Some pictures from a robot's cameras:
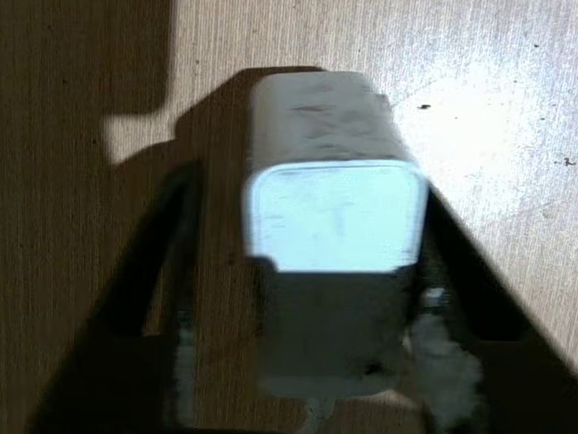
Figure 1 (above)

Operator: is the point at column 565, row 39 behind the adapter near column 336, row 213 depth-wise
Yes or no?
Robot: Yes
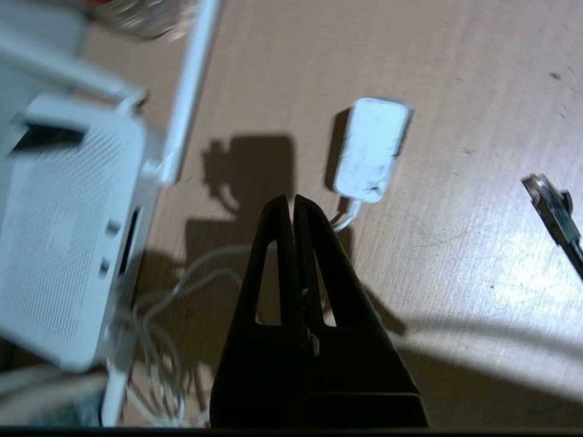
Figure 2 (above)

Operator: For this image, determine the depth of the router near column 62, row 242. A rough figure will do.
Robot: About 30 cm
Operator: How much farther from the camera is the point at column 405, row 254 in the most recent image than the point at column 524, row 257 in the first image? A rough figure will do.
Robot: 13 cm
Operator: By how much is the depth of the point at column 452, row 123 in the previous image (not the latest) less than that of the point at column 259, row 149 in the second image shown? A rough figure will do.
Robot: 17 cm
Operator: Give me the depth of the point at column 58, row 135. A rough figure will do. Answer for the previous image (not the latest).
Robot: About 14 cm
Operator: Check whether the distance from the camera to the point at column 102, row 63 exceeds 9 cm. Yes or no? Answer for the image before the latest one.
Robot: Yes
